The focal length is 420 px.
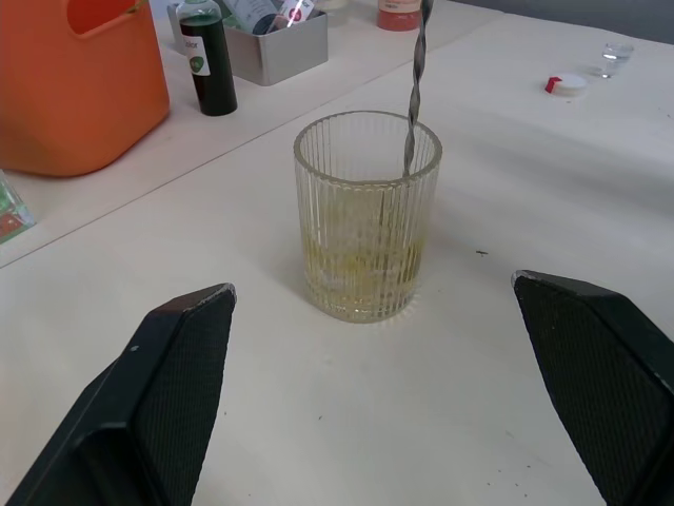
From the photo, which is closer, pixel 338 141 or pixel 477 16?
pixel 338 141

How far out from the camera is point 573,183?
1.054 feet

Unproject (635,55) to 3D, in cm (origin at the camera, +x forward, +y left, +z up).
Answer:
(51.0, -37.1, 24.5)

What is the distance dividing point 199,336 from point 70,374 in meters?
0.18

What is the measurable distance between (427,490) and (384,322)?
8.8 centimetres

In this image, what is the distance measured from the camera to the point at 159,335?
0.07 meters

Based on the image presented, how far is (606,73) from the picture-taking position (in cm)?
46.7

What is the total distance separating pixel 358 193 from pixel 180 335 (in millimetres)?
114

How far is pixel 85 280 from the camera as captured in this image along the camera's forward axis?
263 millimetres

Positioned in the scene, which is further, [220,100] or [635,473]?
[220,100]

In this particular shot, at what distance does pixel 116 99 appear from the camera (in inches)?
13.12

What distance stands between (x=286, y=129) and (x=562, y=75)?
0.994ft

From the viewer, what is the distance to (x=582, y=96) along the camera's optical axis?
0.43 metres

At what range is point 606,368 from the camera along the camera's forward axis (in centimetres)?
6.8

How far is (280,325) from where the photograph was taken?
23.4cm

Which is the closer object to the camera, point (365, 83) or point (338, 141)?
point (338, 141)

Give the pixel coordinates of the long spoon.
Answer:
[416,75]

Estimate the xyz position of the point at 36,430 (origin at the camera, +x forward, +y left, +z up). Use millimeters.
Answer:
(192, 139, -82)
